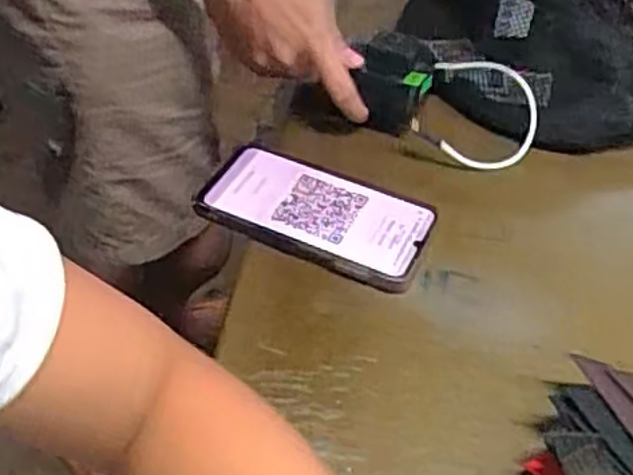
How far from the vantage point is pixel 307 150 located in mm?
634

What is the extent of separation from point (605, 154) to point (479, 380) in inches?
9.83

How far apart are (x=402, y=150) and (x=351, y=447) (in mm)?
258

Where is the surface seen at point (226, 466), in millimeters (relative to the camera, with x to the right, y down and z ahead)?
(-37, 95, 315)

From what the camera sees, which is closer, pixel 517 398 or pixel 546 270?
pixel 517 398

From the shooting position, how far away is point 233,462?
0.315 meters

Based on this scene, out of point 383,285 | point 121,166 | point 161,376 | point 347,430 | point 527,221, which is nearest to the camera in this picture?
point 161,376

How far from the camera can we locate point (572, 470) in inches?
14.64

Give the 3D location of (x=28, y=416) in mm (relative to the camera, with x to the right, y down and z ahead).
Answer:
(-122, 76, 327)

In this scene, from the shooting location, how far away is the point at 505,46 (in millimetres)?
685

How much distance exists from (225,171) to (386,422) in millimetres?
218

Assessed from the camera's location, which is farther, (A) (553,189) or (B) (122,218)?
(B) (122,218)

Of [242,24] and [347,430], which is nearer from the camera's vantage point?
[347,430]

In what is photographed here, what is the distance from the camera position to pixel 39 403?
325 mm

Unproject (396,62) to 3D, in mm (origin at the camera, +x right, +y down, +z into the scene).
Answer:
(66, -143, 629)

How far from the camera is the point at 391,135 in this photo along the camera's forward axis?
23.38 inches

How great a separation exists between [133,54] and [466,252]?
0.948 ft

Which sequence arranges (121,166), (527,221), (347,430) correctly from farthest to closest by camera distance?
(121,166), (527,221), (347,430)

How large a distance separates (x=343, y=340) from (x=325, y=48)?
0.223m

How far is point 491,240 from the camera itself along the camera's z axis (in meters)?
0.549

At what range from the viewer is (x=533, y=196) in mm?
578

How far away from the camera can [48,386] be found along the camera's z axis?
324 mm

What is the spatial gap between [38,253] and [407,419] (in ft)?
0.768
